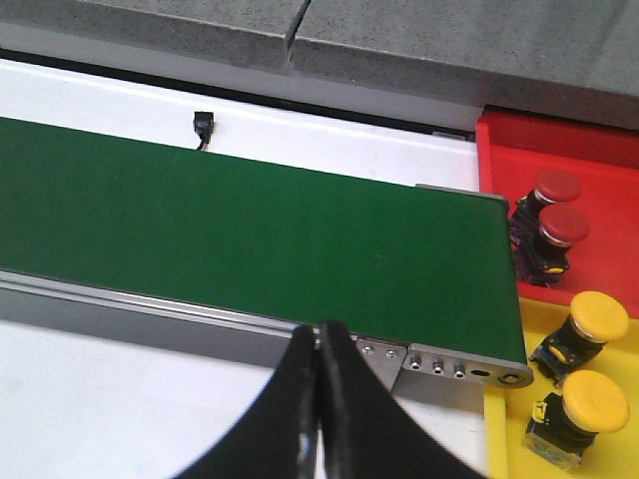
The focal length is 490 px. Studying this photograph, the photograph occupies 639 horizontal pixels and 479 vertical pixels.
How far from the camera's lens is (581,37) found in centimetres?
55.9

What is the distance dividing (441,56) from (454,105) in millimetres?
62

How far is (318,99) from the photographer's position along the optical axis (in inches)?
22.84

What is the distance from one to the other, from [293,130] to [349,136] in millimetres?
65

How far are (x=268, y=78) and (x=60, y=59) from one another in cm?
26.7

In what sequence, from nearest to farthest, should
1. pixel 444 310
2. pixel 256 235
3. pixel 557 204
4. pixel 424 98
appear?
1. pixel 444 310
2. pixel 256 235
3. pixel 557 204
4. pixel 424 98

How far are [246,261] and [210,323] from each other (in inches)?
1.94

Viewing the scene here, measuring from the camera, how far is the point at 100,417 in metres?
0.34

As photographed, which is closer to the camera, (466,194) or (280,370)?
(280,370)

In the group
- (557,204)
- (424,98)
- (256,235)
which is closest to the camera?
(256,235)

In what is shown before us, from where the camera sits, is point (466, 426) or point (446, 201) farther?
point (446, 201)

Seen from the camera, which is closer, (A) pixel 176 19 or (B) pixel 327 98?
(A) pixel 176 19

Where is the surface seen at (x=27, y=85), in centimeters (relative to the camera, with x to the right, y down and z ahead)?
(-34.1, -16.8, 58.5)

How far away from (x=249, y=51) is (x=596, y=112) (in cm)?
36.6

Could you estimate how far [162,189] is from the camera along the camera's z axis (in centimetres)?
38.9

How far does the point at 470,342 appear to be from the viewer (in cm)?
32.0

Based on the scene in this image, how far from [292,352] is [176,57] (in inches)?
21.63

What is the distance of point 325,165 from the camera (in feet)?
1.73

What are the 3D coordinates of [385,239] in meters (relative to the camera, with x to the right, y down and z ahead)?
(0.053, 0.008, 0.373)

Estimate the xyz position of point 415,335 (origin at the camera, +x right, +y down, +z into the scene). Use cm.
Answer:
(6.5, 7.0, 32.0)

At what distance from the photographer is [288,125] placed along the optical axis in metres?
0.57

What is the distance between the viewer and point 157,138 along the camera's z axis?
53.9cm

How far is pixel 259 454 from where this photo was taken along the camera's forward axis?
6.5 cm
